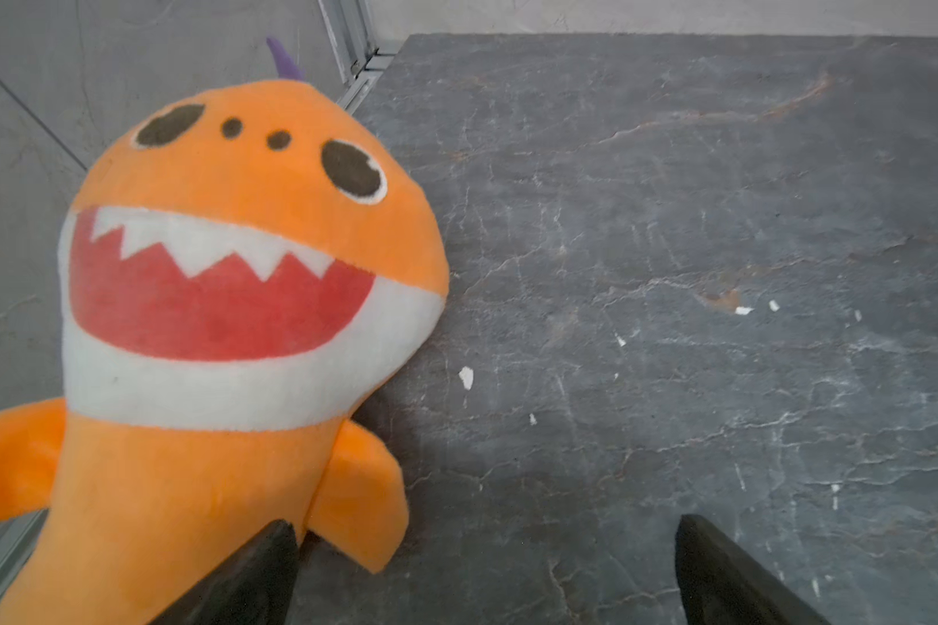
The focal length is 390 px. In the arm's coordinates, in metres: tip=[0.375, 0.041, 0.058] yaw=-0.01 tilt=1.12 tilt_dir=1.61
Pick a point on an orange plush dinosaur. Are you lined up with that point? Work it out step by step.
Orange plush dinosaur: pixel (220, 285)
Spot straight below the gripper: (496, 575)
Error right in the image ≈ -0.065 m
Error up in the image ≈ 0.052 m
Image right, in the arm's axes = (cos(yaw), sin(yaw)) = (cos(-0.01), sin(-0.01)) = (1.000, -0.010)
Image up, in the arm's axes = (-sin(yaw), cos(yaw)) = (0.010, 1.000)
Move = error right × image right + error up × image up = -0.065 × (1.000, -0.010) + 0.052 × (0.010, 1.000) = (-0.064, 0.053) m
New position = tip + move = (0.375, 0.041) + (-0.064, 0.053) = (0.311, 0.094) m
Length of the move = √((-0.064)² + 0.053²) = 0.083 m
Lined up (within 0.02 m)? 0.083 ≥ 0.02, so no
